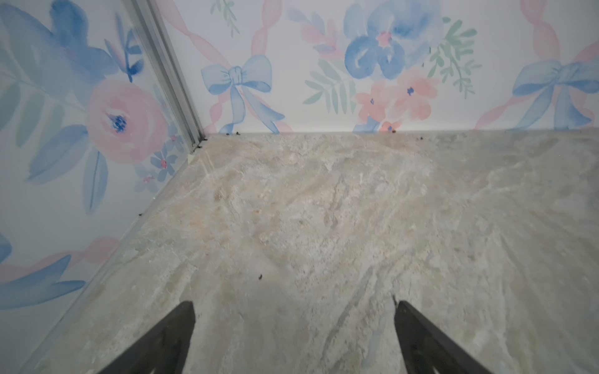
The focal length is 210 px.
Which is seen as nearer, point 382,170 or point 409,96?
point 382,170

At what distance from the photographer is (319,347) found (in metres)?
0.171

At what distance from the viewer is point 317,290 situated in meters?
0.204

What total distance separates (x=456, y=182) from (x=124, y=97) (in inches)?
20.06

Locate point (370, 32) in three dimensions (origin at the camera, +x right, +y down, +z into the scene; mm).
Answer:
(123, -241, 340)

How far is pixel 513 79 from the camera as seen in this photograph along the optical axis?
35.2 cm

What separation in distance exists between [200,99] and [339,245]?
40.7 centimetres

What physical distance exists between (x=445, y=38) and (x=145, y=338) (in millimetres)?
474

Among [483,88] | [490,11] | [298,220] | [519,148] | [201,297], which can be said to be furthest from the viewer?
[483,88]

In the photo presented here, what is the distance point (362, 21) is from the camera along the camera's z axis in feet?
1.090

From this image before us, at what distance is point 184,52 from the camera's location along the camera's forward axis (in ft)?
1.295

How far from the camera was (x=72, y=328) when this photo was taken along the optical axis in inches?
7.90

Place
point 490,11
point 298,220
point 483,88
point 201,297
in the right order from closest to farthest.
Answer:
point 201,297
point 298,220
point 490,11
point 483,88

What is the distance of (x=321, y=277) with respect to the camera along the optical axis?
212 mm

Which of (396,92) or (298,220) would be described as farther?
(396,92)

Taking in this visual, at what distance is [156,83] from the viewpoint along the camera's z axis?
390 mm

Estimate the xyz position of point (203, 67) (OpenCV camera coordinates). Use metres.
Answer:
(-0.178, -0.224, 0.407)

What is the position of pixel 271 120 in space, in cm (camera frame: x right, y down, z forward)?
(-5.2, -14.3, 45.6)

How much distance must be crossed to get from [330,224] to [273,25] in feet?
1.060

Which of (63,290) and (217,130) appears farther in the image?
(217,130)

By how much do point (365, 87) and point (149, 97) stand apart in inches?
15.48

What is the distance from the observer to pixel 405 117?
412 millimetres

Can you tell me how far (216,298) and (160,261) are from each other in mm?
89
